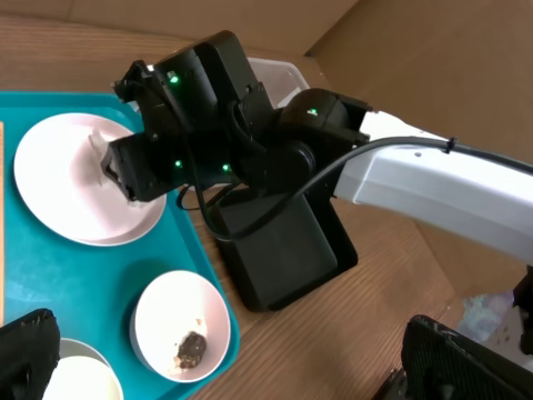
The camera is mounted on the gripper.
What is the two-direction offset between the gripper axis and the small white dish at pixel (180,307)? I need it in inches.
Go 2.5 in left and 9.4 in down.
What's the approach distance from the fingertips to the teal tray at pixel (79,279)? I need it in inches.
The teal tray at pixel (79,279): 9.9 in.
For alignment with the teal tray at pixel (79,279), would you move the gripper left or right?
Should be left.
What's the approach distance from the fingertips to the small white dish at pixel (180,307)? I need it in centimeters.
I'd say 27.0 cm.
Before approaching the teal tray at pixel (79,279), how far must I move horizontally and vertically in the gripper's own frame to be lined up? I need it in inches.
The gripper should go 6.7 in left and 7.2 in down.
